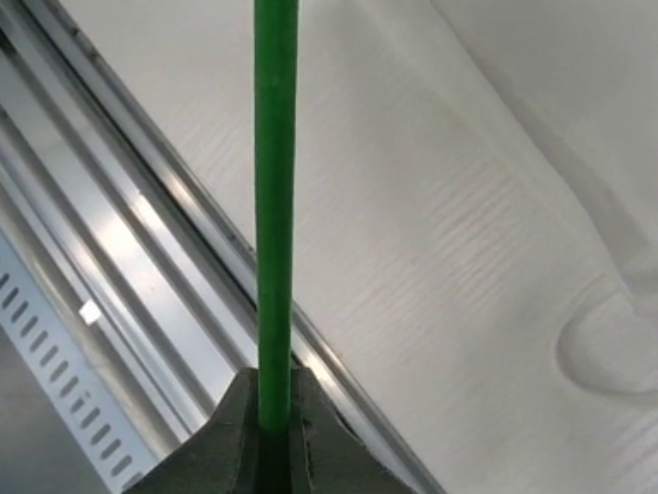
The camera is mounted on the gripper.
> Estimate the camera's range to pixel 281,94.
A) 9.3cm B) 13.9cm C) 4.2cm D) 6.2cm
A) 9.3cm
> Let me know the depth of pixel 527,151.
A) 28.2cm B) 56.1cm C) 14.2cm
A) 28.2cm
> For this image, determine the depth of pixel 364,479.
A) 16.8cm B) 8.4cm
B) 8.4cm
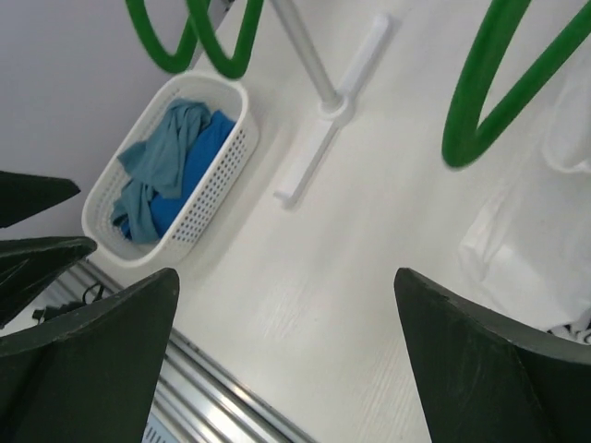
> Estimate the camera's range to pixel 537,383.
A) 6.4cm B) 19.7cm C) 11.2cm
A) 6.4cm
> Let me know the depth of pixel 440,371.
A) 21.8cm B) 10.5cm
B) 10.5cm
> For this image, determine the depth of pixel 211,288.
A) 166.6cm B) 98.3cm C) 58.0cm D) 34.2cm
C) 58.0cm
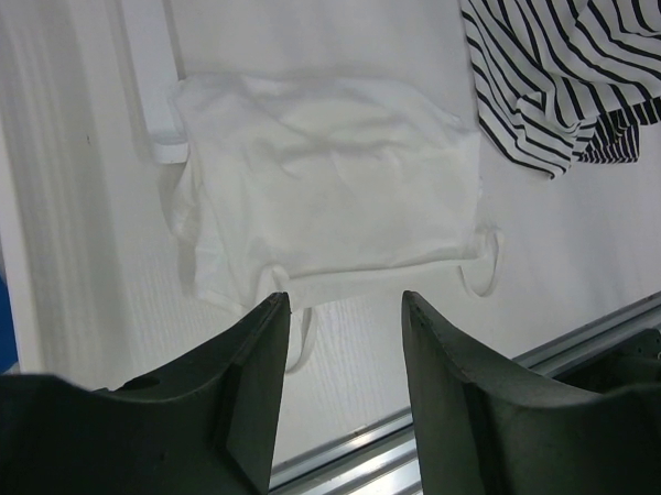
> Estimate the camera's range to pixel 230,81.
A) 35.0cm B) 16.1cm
A) 35.0cm
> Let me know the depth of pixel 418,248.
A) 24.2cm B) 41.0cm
B) 41.0cm
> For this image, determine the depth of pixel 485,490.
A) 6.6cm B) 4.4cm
A) 6.6cm
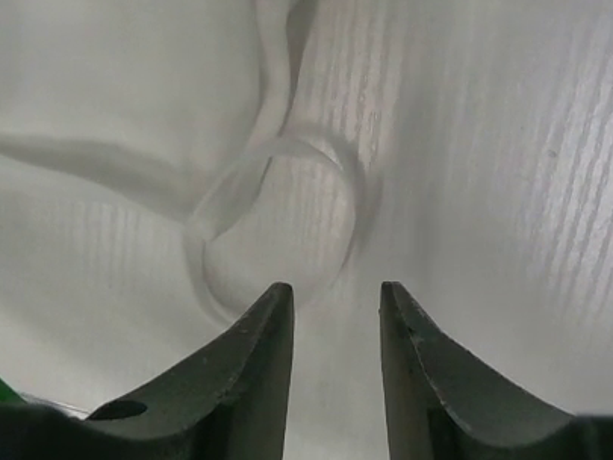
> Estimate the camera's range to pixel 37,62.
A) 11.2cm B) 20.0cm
B) 20.0cm
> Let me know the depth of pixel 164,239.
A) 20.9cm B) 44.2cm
A) 20.9cm
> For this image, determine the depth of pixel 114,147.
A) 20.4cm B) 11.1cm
A) 20.4cm
